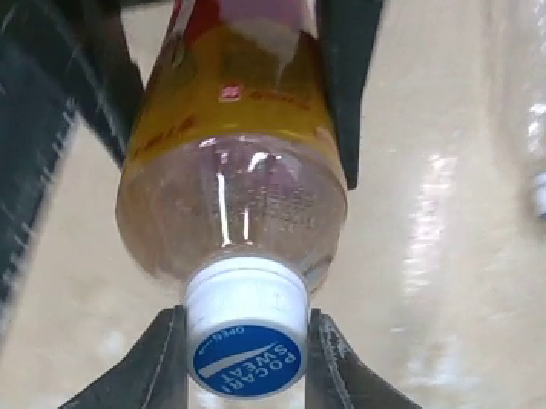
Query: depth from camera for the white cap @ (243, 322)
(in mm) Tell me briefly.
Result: Depth: 130 mm.
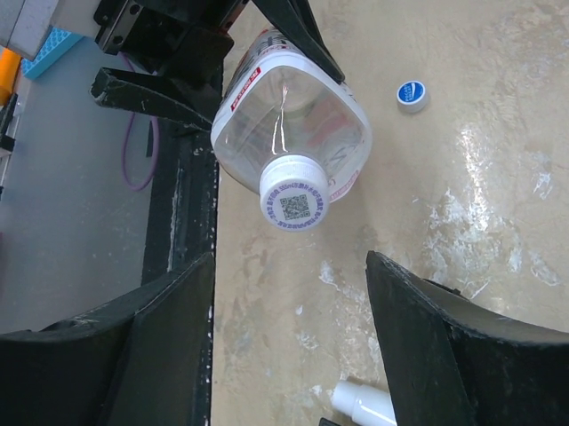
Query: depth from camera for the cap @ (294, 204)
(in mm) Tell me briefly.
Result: Depth: 144 mm.
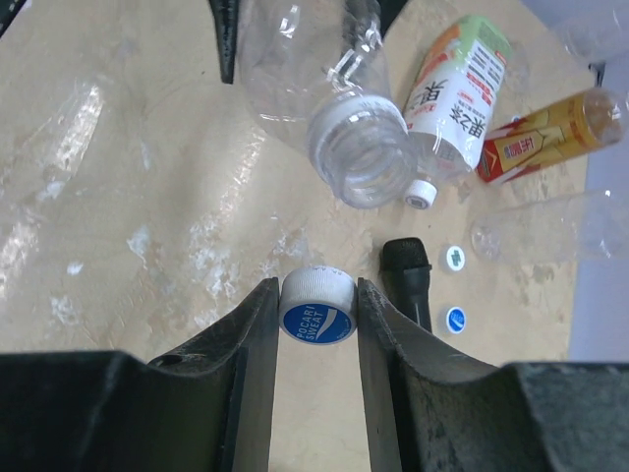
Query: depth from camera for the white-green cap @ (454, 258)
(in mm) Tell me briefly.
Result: Depth: 440 mm.
